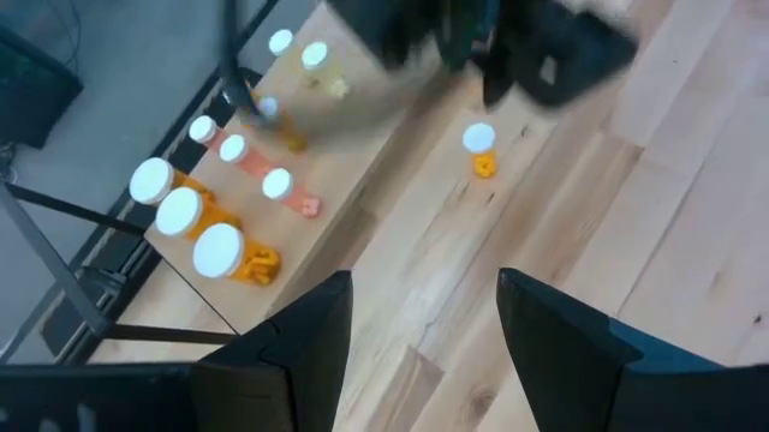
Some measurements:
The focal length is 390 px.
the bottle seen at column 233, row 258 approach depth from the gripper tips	0.182 meters.
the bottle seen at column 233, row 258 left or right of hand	Left.
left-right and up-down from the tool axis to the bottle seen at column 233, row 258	Left: 0.133 meters; down: 0.079 meters.
